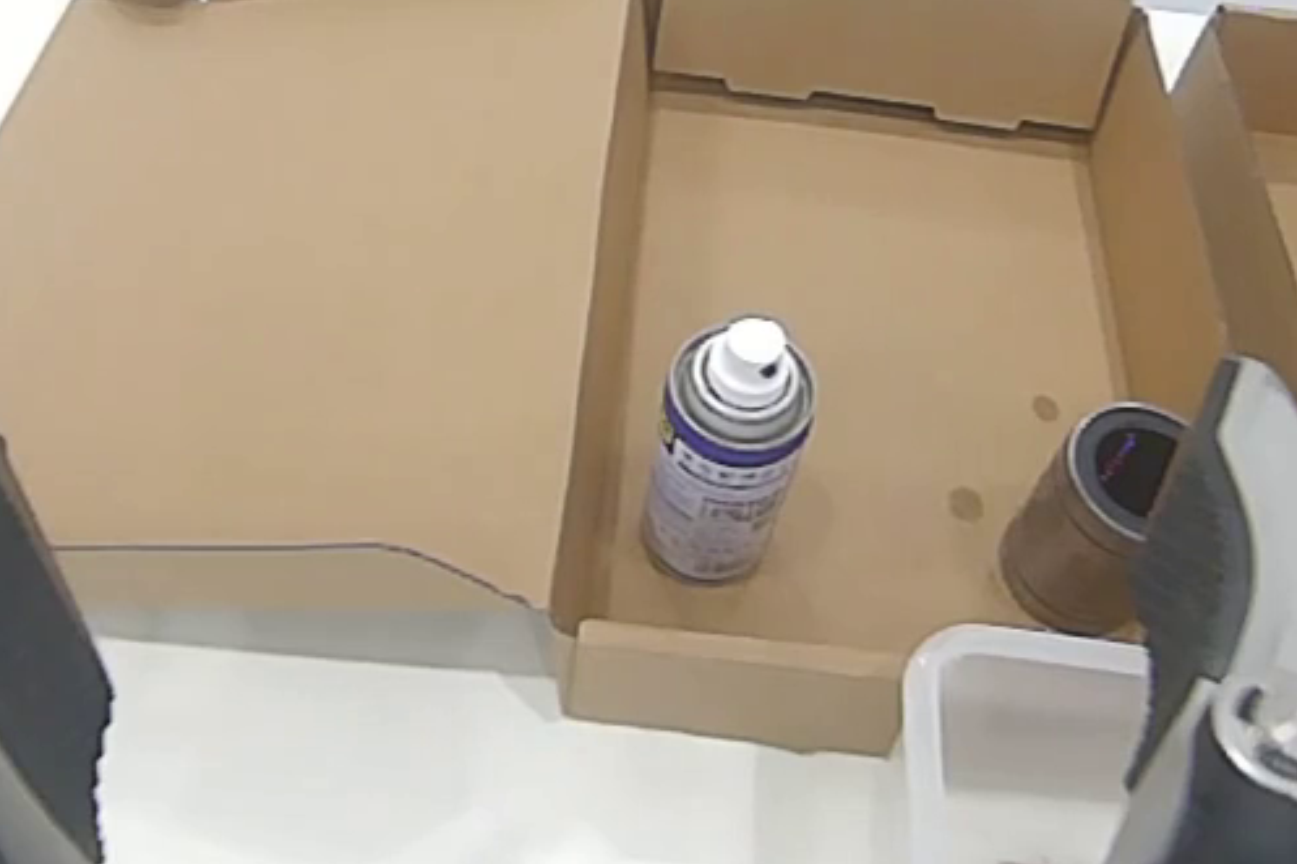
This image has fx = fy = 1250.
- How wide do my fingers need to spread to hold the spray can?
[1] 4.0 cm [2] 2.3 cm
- 1
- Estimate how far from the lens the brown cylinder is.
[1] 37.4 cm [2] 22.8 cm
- 1
